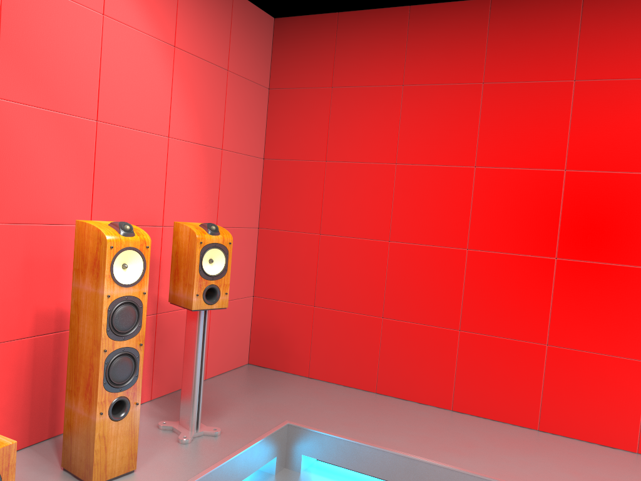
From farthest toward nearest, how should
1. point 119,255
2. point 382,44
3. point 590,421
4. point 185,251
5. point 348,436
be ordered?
point 382,44
point 590,421
point 348,436
point 185,251
point 119,255

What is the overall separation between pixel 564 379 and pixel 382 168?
1656 millimetres

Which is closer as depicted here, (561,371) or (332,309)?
(561,371)

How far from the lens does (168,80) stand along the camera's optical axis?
3.06m

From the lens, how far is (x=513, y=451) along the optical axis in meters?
2.87

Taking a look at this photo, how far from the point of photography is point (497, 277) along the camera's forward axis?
3.29 meters

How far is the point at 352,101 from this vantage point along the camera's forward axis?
3692 mm

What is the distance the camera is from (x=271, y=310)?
398cm

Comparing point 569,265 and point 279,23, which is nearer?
point 569,265

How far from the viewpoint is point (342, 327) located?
3.74 meters

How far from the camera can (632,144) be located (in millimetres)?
2978

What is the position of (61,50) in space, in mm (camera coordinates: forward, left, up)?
(2444, 1142, 836)

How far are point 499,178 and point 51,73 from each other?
2417 millimetres

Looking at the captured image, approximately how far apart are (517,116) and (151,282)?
7.55 ft

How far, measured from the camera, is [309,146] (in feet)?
12.6

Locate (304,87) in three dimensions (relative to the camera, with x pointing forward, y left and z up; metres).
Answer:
(3.85, 0.11, 1.06)

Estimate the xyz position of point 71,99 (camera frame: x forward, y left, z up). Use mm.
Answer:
(2516, 1128, 640)

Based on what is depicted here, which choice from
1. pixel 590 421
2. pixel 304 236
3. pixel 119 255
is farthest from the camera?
pixel 304 236

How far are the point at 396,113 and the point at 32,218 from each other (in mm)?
2205

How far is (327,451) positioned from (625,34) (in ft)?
8.99

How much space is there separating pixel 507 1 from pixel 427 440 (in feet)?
8.30

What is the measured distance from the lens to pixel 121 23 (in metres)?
2.73

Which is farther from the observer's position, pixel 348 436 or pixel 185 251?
pixel 348 436
